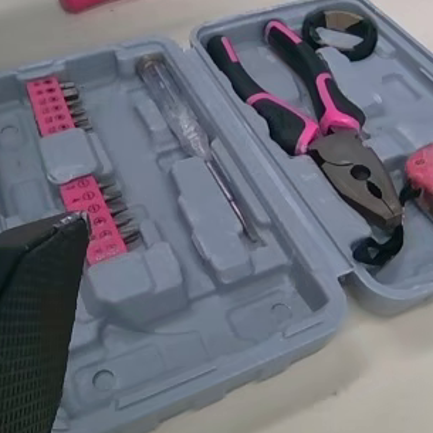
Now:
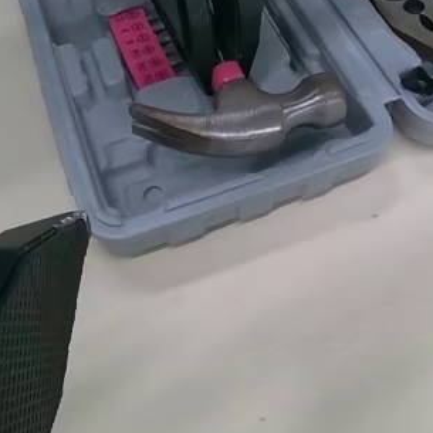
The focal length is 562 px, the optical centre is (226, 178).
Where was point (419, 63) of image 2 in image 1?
[369, 232]
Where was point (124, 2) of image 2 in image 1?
[75, 169]
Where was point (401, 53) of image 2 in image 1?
[350, 221]
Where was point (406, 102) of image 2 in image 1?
[359, 276]
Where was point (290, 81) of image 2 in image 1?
[243, 253]
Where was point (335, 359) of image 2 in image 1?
out of view
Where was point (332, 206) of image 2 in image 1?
[291, 389]
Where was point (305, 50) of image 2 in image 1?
[257, 218]
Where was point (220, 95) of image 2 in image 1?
moved
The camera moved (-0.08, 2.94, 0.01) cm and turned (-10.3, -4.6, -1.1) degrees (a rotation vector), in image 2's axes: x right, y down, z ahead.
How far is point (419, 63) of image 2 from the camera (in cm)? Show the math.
Match in image 1: (369, 232)
Lens distortion: small
Corrected for the turn = (369, 232) rotated by (10.3, 4.6, 1.1) degrees = (418, 134)
Disparity in y = 134 - 63 = 71 px
Pixels from centre = 134 - 178 = -44 px
Depth = (focal length * move down - pixels from centre * move ahead) / disparity = (562 * 2.94 - (-44) * 0.01) / 71 = (1652.28 - (-0.44)) / 71 = 1652.72 / 71 = 23.3 cm
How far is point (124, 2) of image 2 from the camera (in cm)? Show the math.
Match in image 1: (75, 169)
Lens distortion: small
Corrected for the turn = (75, 169) rotated by (10.3, 4.6, 1.1) degrees = (121, 65)
Disparity in y = 65 - 2 = 63 px
Pixels from centre = 65 - 178 = -113 px
Depth = (focal length * move down - pixels from centre * move ahead) / disparity = (562 * 2.94 - (-113) * 0.01) / 63 = (1652.28 - (-1.13)) / 63 = 1653.41 / 63 = 26.2 cm
